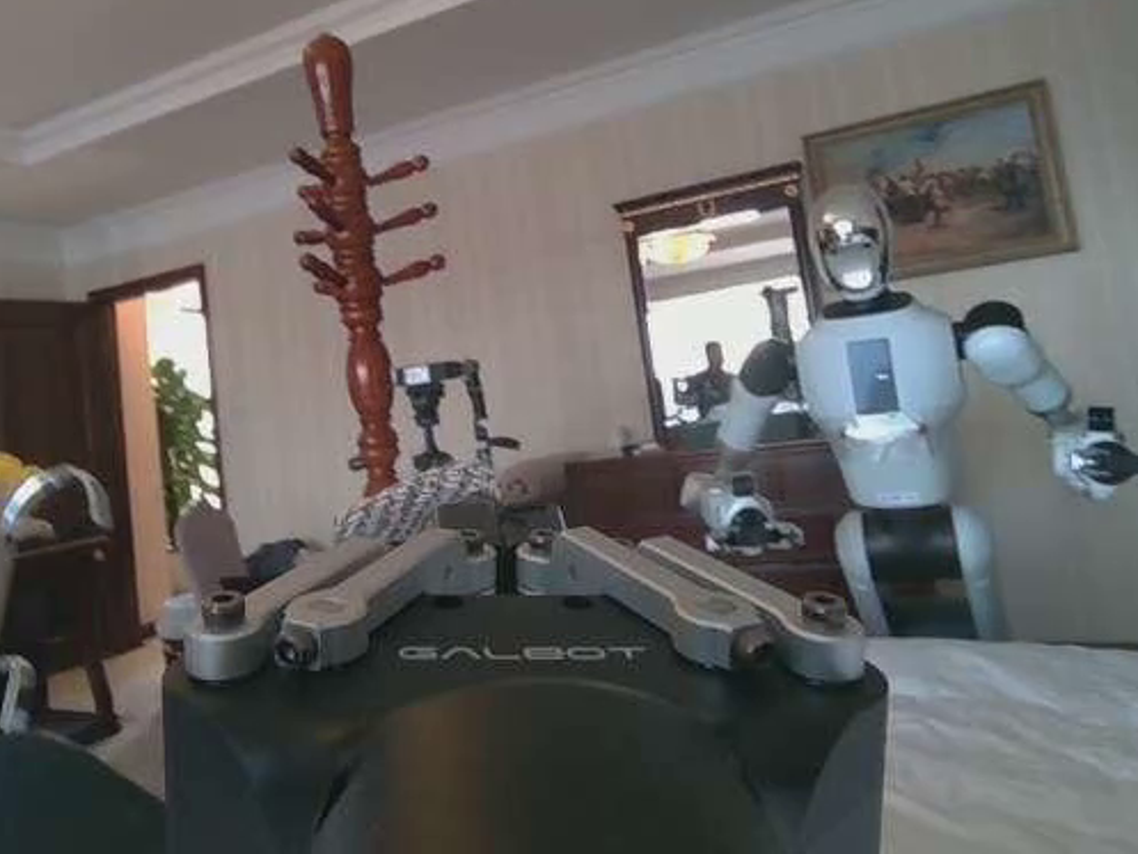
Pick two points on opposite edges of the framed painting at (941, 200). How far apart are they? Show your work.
Physical size: about 59.8 cm
Edge pixels: (923, 108), (955, 269)
Size in the image = sqrt((955 - 923)^2 + (269 - 108)^2) = 164 px
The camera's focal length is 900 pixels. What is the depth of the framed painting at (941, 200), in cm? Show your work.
Distance = focal length * physical size / size in the image = 900 * 59.8 / 164 = 328.2 cm
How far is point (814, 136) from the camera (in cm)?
341.6
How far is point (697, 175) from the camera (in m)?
3.641
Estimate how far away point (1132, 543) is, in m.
2.896
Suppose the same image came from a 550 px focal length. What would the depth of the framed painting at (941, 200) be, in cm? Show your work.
Distance = focal length * physical size / size in the image = 550 * 59.8 / 164 = 200.5 cm
